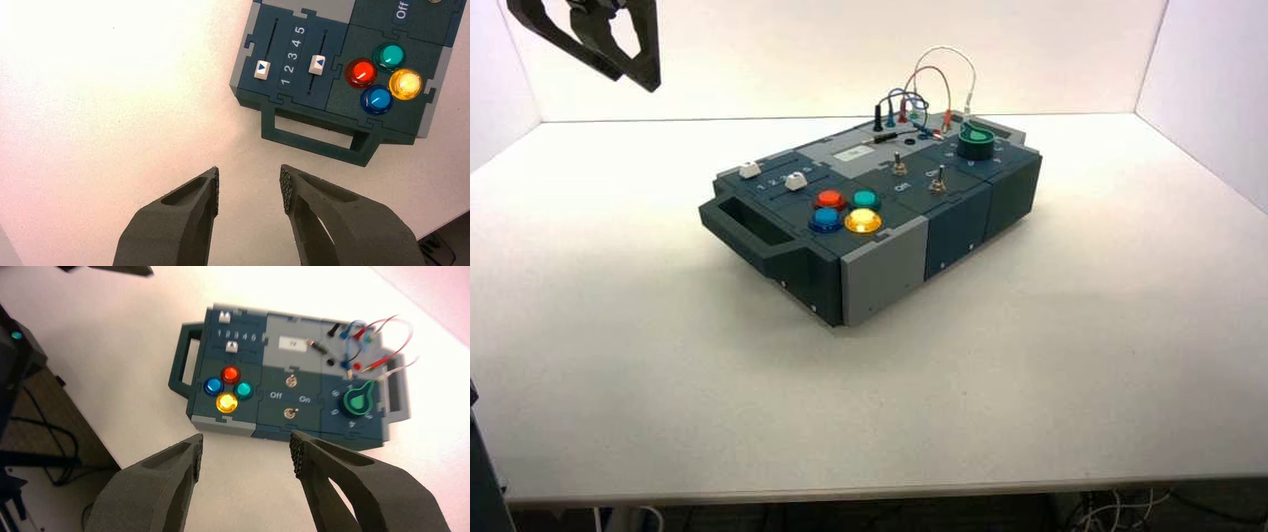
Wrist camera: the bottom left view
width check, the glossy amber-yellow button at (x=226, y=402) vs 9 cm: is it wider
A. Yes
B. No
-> B
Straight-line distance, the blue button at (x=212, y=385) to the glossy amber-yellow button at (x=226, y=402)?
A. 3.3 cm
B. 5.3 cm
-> A
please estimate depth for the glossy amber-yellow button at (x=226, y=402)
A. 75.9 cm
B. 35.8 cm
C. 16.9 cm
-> B
